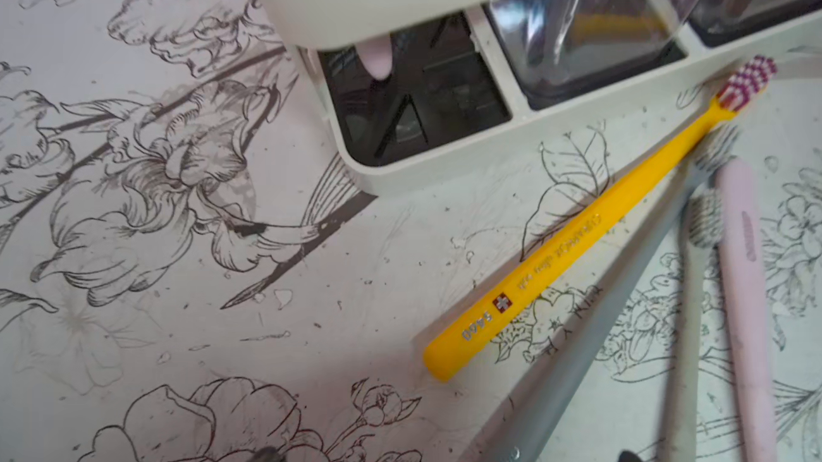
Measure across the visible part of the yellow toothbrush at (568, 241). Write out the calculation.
Physical size ~ 17.8 cm
Edges: (429, 370), (767, 58)
Size in the image = sqrt((767 - 429)**2 + (370 - 58)**2) = 460 px
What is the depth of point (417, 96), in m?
0.174
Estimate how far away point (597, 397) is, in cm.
15.3
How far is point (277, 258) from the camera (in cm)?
17.1
